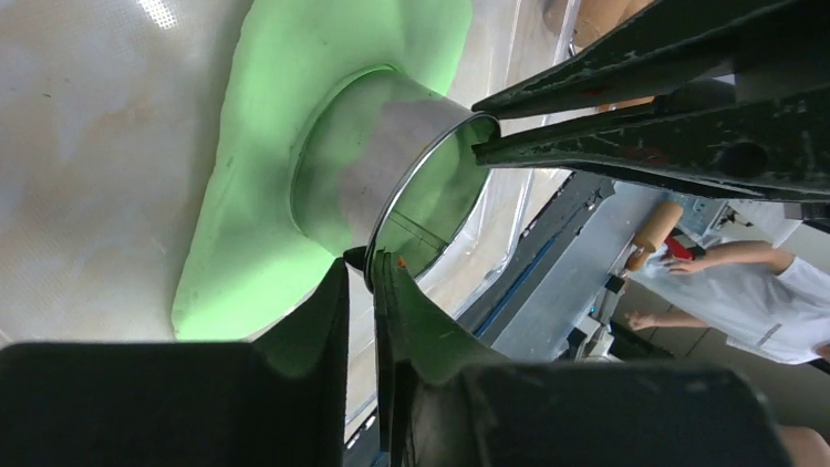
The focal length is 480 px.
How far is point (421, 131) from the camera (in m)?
0.136
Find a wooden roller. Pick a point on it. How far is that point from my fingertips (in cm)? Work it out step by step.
Where the fingertips would meet: at (368, 263), depth ≈ 14.9 cm
Wooden roller: at (649, 239), depth ≈ 81.4 cm
Forward = object depth − fingertip depth = 81.4 − 14.9 = 66.5 cm
Right of the fingertips ≈ 48.1 cm
Down from the fingertips ≈ 4.6 cm
Total distance = √(forward² + right² + down²) = √(66.5² + 48.1² + 4.6²) = 82.2 cm
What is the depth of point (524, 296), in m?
0.453
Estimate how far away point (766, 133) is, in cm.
9.3
